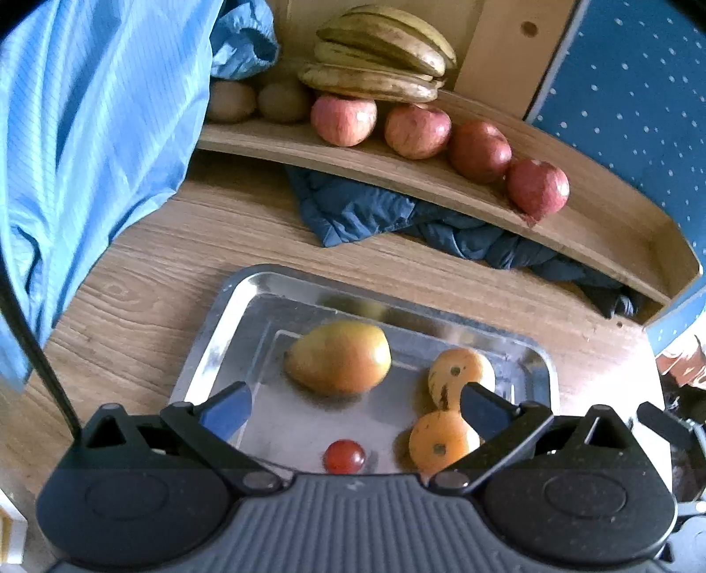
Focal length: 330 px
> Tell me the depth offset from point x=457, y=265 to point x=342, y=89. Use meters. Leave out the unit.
-0.086
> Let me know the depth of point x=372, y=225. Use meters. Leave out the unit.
0.316
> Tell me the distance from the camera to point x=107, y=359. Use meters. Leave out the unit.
0.206
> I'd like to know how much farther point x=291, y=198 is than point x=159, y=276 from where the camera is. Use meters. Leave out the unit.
0.086
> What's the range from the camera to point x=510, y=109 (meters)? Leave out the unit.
0.295
